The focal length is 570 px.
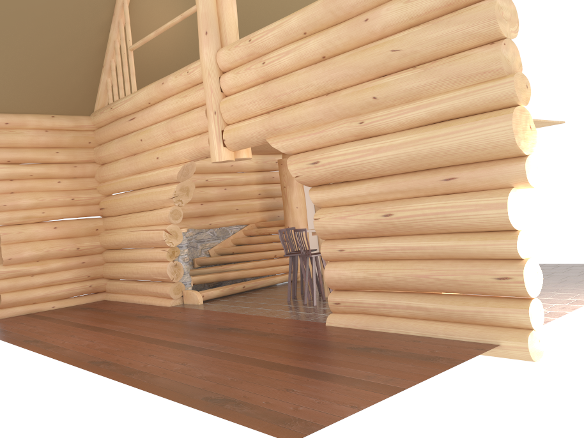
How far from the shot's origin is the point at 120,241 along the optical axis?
12583mm

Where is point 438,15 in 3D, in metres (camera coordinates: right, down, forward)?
(1.68, -2.34, 6.46)

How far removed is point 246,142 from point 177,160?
219 centimetres

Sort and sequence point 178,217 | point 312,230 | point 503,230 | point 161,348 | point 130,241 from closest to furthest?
1. point 503,230
2. point 161,348
3. point 312,230
4. point 178,217
5. point 130,241

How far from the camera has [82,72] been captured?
1283cm

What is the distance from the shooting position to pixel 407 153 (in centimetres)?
664

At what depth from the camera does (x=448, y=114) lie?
20.8 feet

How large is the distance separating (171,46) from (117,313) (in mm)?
6553

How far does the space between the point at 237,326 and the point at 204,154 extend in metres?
3.30

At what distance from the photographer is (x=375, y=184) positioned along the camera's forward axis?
7.25 meters

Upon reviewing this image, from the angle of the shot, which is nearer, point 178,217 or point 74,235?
point 178,217

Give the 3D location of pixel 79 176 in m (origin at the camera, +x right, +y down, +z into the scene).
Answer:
(-4.95, -0.99, 13.29)

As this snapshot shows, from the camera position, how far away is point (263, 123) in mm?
8671

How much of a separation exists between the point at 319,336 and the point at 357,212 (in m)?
1.67

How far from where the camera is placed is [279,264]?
13.3 meters

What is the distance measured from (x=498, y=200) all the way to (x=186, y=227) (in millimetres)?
8508

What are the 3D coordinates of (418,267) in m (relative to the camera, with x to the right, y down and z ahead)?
(1.51, 0.58, 6.74)

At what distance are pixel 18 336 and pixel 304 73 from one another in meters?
6.47

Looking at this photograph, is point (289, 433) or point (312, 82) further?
point (312, 82)

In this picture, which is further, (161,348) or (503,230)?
(161,348)

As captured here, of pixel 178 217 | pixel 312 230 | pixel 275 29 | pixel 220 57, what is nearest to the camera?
pixel 275 29

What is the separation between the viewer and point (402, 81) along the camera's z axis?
21.9 ft

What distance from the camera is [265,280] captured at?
1252 cm
